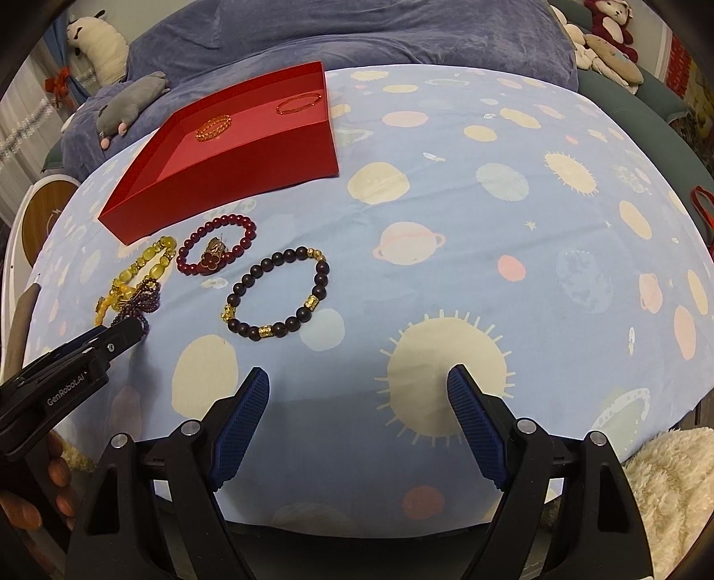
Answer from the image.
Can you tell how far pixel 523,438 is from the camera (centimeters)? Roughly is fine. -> roughly 6 centimetres
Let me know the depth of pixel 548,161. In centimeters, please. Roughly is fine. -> roughly 20 centimetres
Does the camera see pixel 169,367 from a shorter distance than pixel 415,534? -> no
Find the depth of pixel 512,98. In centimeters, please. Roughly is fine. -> roughly 27 centimetres
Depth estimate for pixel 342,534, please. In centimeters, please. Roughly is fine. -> roughly 10 centimetres
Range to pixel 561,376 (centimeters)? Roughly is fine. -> roughly 12 centimetres
